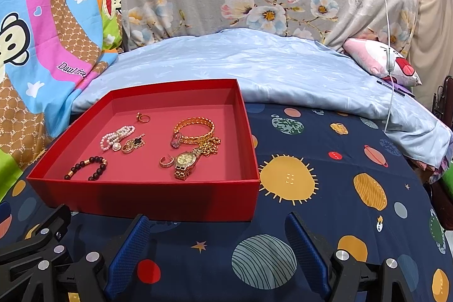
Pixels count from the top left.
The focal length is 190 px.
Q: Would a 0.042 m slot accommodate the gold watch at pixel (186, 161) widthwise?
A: yep
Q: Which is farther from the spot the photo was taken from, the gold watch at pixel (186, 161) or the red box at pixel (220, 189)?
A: gold watch
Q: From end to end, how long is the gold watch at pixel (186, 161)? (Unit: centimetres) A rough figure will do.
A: 3
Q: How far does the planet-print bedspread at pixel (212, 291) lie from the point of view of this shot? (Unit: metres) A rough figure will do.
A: 0.12
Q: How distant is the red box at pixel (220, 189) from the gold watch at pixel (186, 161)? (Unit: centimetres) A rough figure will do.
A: 8
